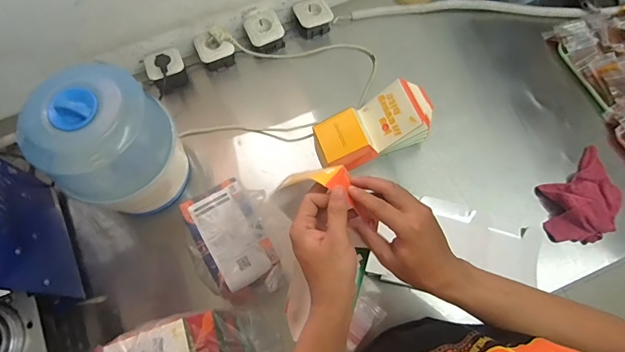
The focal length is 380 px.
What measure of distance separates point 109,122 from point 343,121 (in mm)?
419

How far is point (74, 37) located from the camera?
2.601 ft

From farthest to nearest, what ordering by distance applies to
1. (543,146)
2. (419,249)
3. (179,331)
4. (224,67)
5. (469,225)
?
(224,67) > (543,146) > (469,225) > (179,331) > (419,249)

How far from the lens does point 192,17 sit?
0.856 metres

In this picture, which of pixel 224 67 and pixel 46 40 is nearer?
pixel 46 40

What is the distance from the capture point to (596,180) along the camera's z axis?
76.7 centimetres

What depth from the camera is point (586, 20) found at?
909 millimetres

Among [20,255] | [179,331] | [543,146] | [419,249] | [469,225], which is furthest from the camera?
[543,146]

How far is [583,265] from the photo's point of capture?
72.0 centimetres

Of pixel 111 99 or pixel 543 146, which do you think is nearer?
pixel 111 99

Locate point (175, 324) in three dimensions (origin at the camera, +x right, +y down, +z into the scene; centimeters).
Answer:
(-18.4, 20.0, 50.3)

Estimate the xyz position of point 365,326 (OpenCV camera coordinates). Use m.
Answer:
(0.093, 0.267, 0.670)

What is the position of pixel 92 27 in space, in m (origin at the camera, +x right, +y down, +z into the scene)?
(-0.457, -0.307, 0.785)

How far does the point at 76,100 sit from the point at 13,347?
38.4 centimetres

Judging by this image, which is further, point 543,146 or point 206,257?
point 543,146

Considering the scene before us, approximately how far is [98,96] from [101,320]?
51.5 centimetres

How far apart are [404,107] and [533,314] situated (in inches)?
17.52

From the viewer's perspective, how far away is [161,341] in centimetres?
49.0

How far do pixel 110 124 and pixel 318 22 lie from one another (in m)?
0.545

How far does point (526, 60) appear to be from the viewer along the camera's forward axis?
36.94 inches

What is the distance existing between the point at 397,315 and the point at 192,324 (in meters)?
0.362

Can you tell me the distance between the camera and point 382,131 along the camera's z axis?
2.540ft

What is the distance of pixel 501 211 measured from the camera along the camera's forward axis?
761mm
